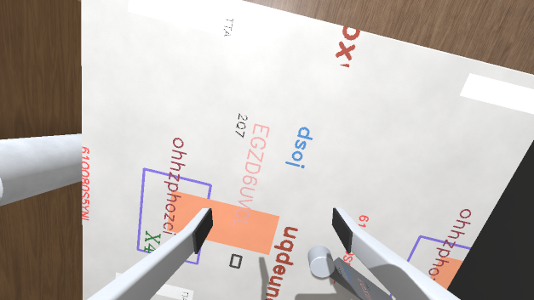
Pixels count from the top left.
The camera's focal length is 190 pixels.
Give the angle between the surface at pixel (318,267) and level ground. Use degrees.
0 degrees
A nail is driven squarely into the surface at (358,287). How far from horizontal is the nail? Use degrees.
0 degrees
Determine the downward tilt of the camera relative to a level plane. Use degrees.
80 degrees
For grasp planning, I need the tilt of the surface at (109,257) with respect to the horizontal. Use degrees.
0 degrees
